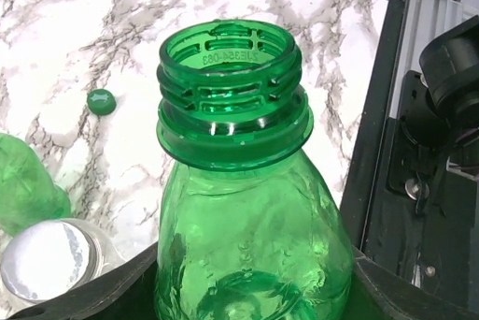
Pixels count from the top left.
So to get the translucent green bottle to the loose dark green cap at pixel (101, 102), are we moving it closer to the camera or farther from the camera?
farther
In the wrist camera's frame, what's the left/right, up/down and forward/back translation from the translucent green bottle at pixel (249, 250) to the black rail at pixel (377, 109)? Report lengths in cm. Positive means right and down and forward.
14.8, -13.0, 40.5
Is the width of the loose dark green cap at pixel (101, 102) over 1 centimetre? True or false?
True
